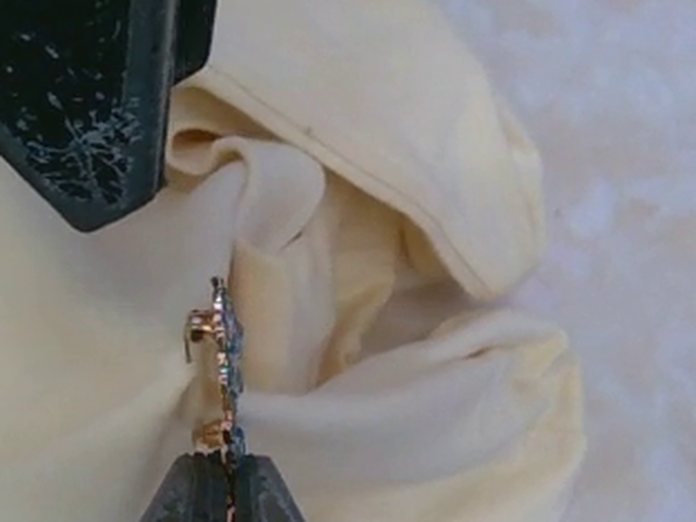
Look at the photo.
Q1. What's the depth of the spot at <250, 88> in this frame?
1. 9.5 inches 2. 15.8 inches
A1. 1. 9.5 inches

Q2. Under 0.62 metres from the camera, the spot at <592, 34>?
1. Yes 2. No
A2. 1. Yes

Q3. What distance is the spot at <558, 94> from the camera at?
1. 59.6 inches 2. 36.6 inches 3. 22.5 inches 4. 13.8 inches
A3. 4. 13.8 inches

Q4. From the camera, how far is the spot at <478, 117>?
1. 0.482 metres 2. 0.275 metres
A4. 2. 0.275 metres

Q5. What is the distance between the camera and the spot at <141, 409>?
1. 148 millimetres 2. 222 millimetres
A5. 2. 222 millimetres

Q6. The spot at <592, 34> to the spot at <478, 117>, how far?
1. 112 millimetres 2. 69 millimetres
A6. 1. 112 millimetres

